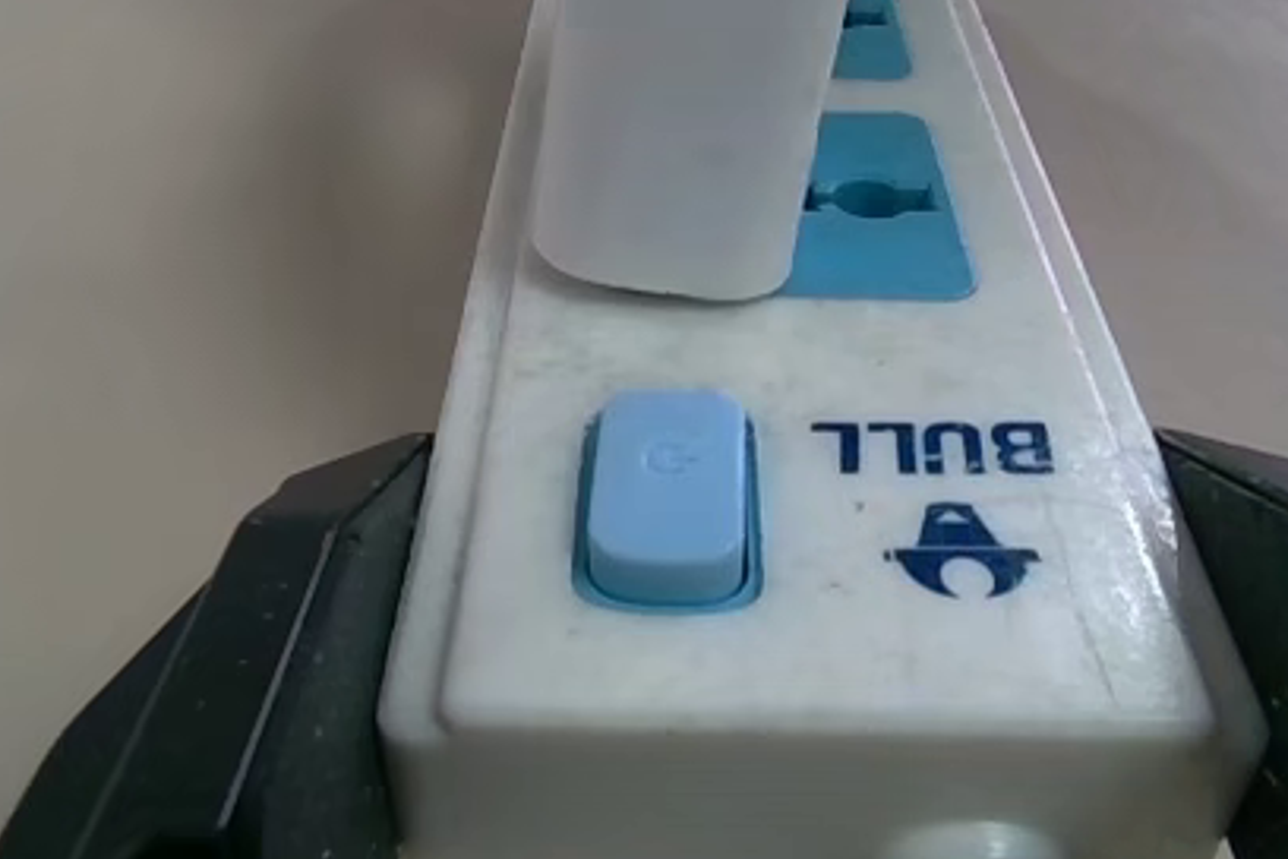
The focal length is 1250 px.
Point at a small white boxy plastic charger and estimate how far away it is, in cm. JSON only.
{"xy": [809, 648], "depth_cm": 8.3}
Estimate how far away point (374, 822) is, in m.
0.080
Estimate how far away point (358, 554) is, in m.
0.082
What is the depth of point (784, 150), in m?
0.102
